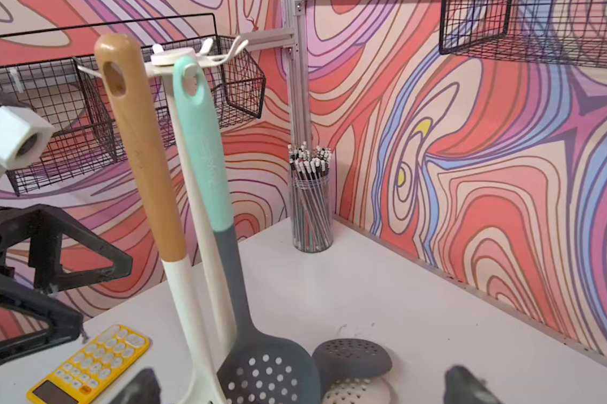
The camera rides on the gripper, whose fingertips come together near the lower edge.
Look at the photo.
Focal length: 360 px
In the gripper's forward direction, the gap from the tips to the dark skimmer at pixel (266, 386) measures 15.3 centimeters.
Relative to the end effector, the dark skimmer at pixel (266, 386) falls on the left.
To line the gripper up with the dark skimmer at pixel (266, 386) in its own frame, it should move 3.2 centimeters left and 21.2 centimeters down.
